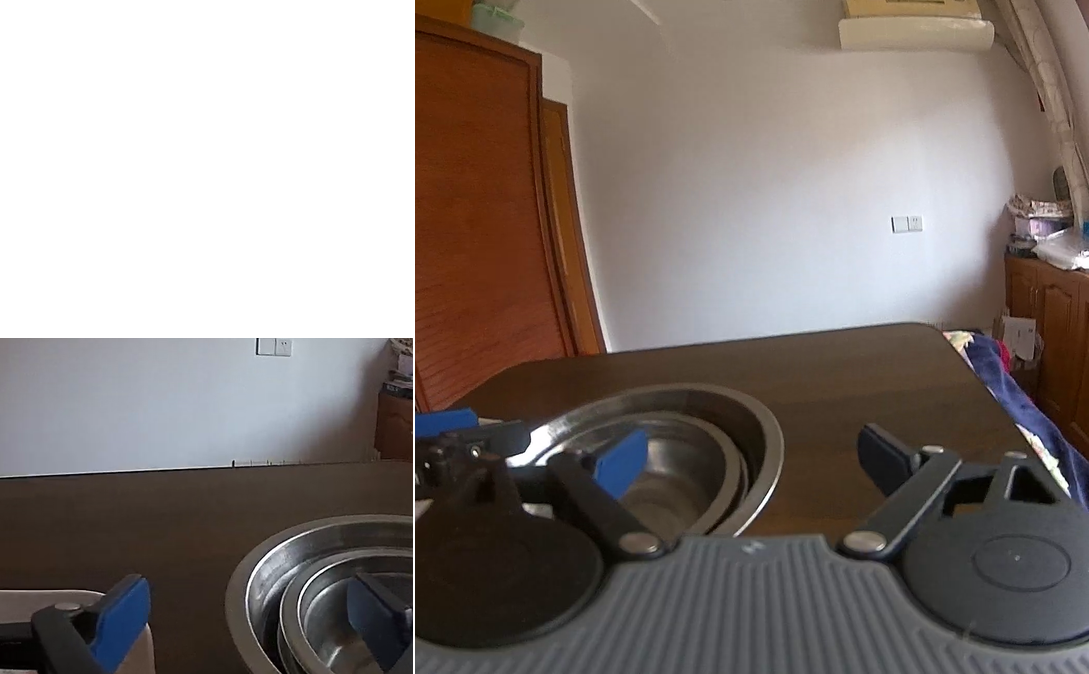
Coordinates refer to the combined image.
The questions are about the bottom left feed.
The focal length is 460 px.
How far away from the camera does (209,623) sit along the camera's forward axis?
24.0 cm

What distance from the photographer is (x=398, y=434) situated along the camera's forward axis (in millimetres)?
1912

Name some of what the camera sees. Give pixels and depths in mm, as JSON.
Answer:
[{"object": "bench", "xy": [98, 518], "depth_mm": 356}]

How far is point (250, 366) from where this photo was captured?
76.07 inches

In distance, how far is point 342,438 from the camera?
6.926ft

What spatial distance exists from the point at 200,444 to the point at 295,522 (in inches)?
67.58

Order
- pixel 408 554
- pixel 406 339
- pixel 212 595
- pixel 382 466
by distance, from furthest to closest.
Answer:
pixel 406 339 > pixel 382 466 > pixel 212 595 > pixel 408 554

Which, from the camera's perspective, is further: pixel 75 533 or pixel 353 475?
pixel 353 475

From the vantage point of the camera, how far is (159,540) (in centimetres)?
32.6

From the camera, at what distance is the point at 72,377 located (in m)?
1.855

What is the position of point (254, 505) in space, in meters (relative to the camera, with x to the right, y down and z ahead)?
(0.040, 0.000, 0.382)

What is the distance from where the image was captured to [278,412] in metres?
2.027

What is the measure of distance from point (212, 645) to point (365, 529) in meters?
0.094

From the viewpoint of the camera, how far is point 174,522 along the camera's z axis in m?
0.351

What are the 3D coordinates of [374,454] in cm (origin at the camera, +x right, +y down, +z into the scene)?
(81.9, -24.5, 212.6)

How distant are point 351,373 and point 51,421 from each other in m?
1.380

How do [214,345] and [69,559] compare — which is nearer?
[69,559]

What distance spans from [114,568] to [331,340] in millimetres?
1918
